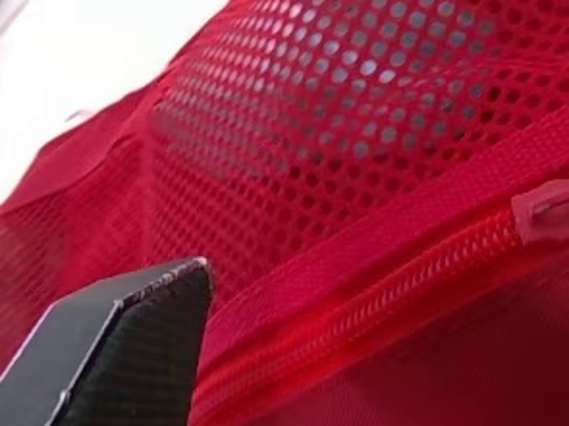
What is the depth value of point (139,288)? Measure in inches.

3.2

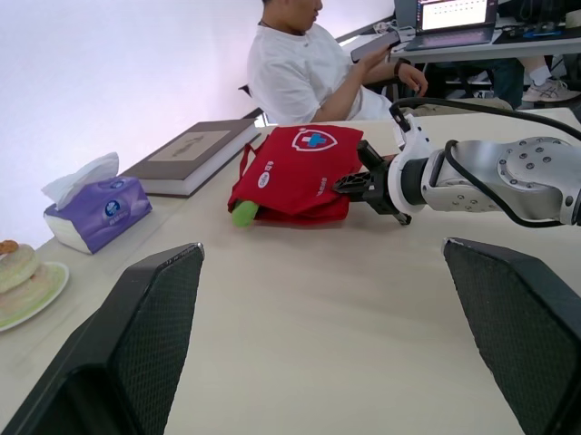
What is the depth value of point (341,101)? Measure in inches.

40.8

